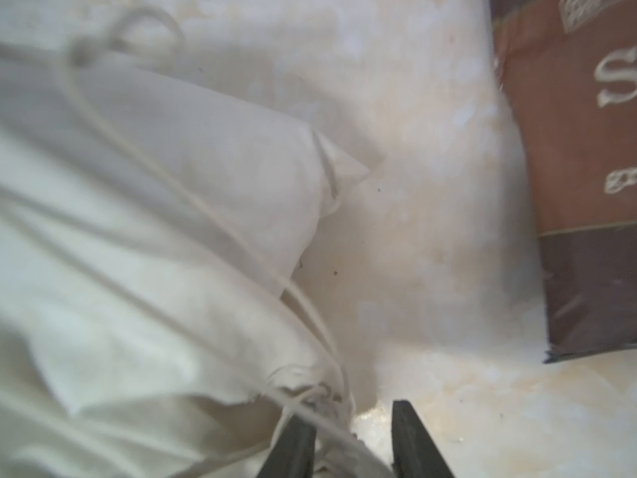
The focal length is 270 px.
[INFO] the brown chip packet forward offset from the gripper tips along the gripper's pointing direction (centimeters): 5.2
[INFO] the brown chip packet horizontal side vs hand: right
[INFO] wrist cam up-down from the tool axis to the brown chip packet (centimeters; count down as positive): -9.9
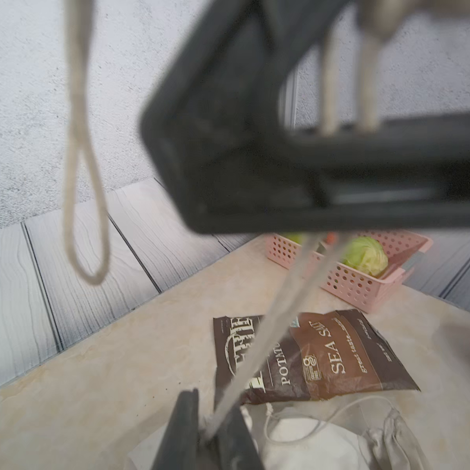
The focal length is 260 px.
[INFO] the brown chip packet forward offset from the gripper tips along the gripper's pointing direction (centimeters): 21.7
[INFO] the brown chip packet horizontal side vs hand: right
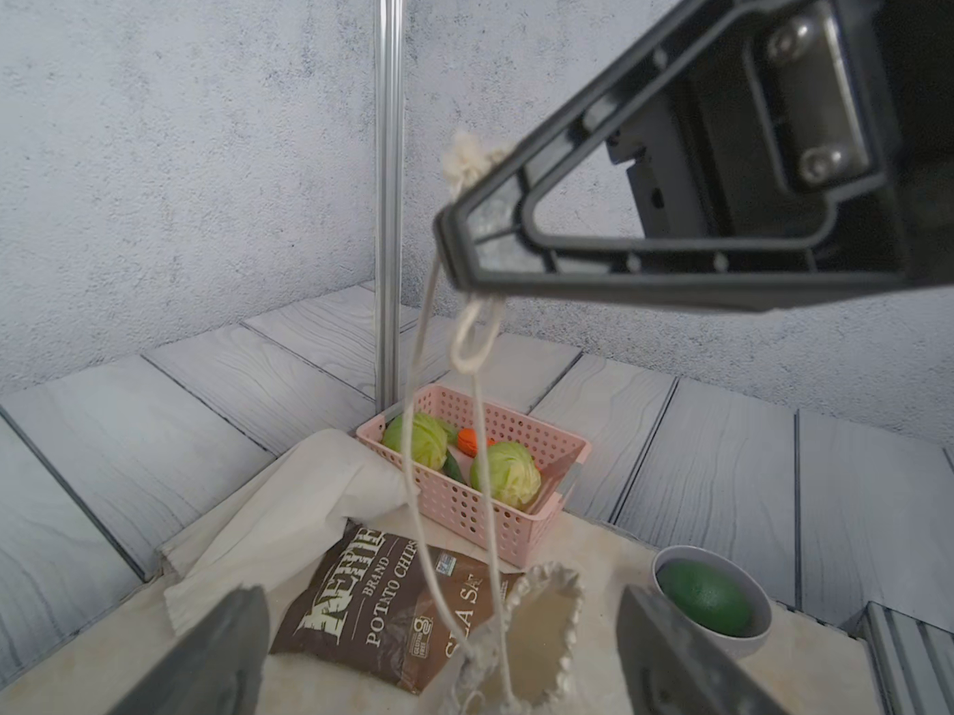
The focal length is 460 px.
[INFO] the brown chip packet forward offset from the gripper tips along the gripper's pointing direction (centimeters): 21.5
[INFO] the brown chip packet horizontal side vs hand: left
